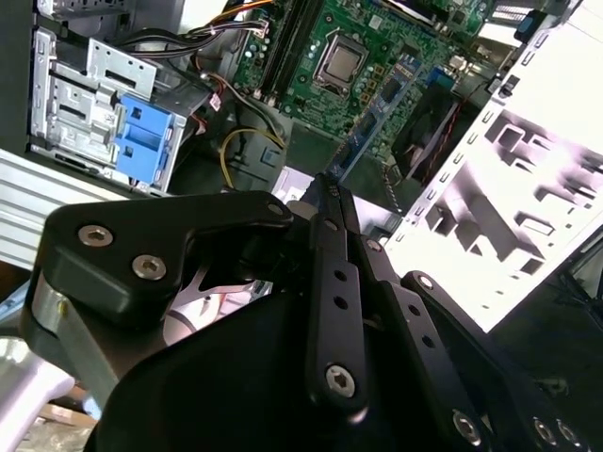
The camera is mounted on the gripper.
* **depth to point (80, 234):** 76mm
* **distance from camera to point (545, 81):** 472mm
* **point (47, 110) camera depth:** 359mm
* **point (417, 207) range from camera:** 388mm
* **point (159, 119)-to-point (331, 81) depth gap:** 118mm
* **point (554, 253) camera range:** 617mm
